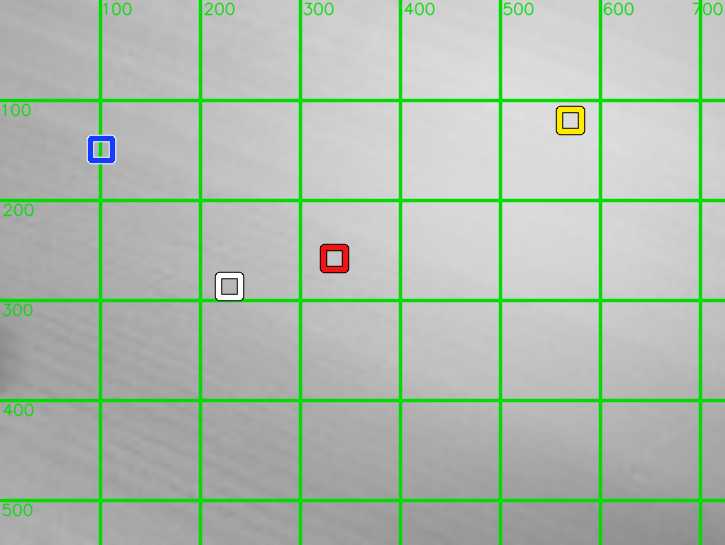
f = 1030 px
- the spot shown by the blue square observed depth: 18.7 cm
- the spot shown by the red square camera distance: 17.2 cm
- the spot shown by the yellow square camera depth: 17.0 cm
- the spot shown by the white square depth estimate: 17.4 cm
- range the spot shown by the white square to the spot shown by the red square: 1.8 cm
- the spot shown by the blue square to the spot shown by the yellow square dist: 8.2 cm
